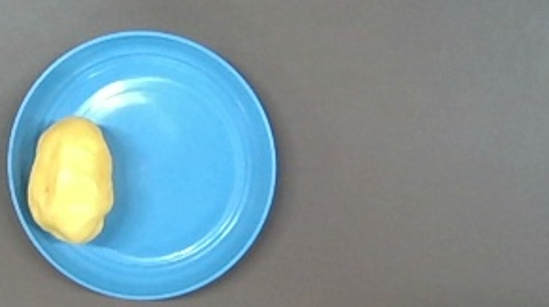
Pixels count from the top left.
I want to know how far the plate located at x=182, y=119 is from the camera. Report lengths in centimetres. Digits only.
54.7

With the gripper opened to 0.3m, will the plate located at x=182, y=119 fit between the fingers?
yes

